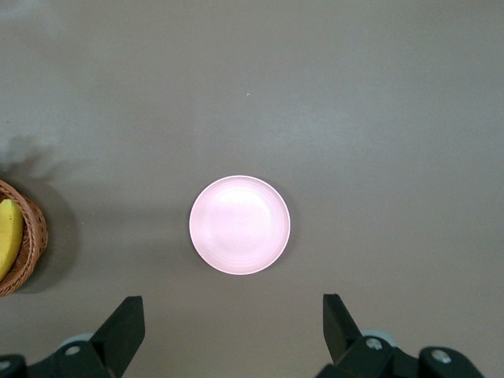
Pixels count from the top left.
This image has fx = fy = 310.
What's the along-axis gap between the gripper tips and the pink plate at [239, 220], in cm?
44.3 centimeters

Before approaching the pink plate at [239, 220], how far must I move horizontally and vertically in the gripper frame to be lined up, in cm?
1.5 centimeters left and 5.3 centimeters down

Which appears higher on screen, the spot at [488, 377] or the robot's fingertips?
the robot's fingertips

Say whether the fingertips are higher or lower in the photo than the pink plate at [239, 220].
lower

